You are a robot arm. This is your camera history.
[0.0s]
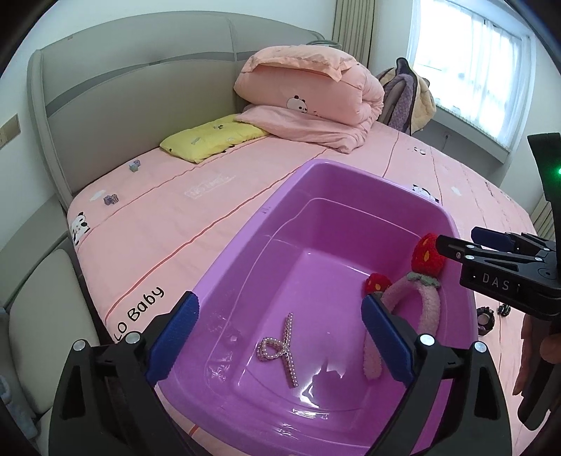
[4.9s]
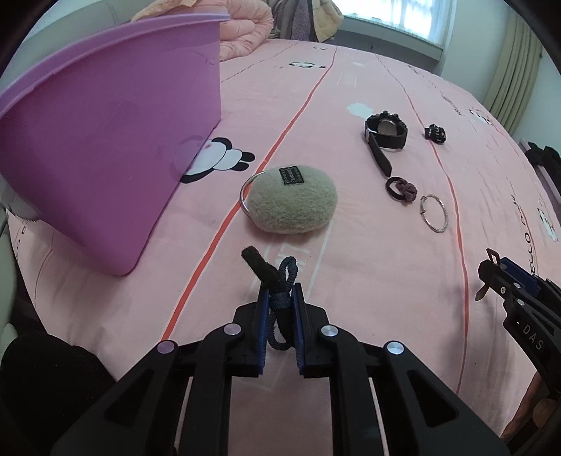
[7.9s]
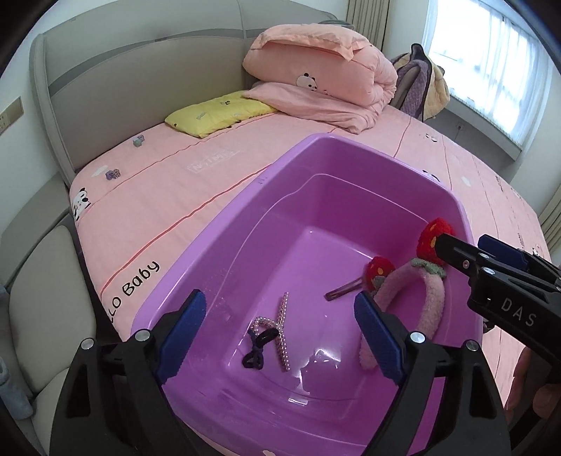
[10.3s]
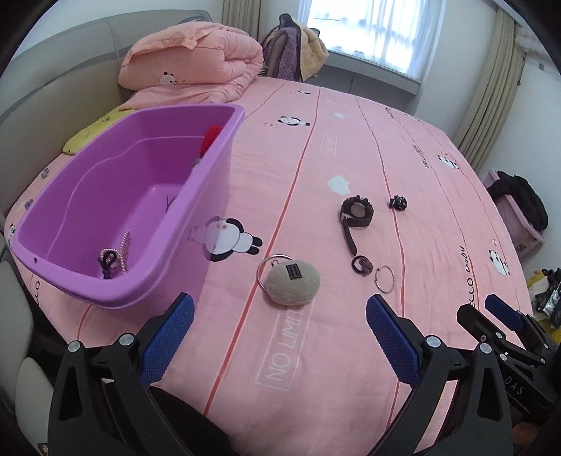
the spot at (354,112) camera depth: 37.5 inches.
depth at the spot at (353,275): 13.6 inches.
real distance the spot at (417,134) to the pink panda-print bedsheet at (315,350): 47.3 inches.
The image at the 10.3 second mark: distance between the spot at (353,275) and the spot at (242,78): 44.9 inches.
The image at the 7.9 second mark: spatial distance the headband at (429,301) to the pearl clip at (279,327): 7.5 inches.
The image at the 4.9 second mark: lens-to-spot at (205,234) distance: 7.4 inches.
